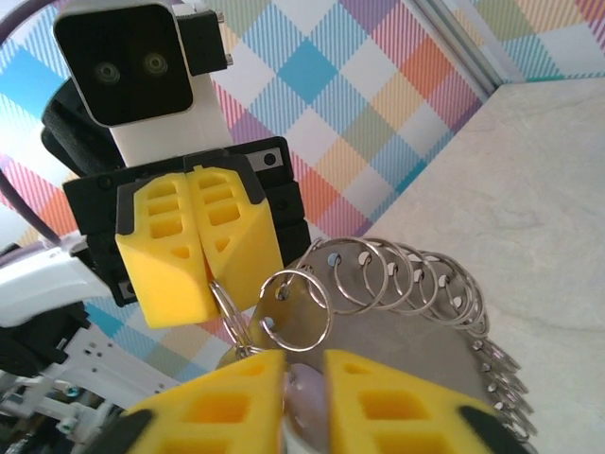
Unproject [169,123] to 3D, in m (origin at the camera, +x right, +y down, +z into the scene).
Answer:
(-0.055, -0.045, 0.159)

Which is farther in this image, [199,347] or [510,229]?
[199,347]

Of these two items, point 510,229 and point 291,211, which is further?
point 510,229

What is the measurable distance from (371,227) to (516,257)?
0.343 m

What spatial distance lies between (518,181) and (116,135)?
1.768 feet

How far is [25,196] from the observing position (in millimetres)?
699

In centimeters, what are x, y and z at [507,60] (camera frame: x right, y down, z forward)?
(39.1, -31.4, 68.8)

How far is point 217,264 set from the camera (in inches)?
4.06

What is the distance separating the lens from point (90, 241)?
0.163m

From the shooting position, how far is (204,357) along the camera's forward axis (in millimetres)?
871

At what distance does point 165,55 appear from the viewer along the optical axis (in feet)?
0.461

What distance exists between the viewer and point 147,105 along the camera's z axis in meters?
0.149

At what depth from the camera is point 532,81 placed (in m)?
0.683

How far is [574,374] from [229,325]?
14.11 inches

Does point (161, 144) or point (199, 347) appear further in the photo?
point (199, 347)

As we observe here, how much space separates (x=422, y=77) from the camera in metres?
0.757

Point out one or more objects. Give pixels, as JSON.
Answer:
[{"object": "key", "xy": [302, 388]}]

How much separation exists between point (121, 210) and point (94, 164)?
12.1cm
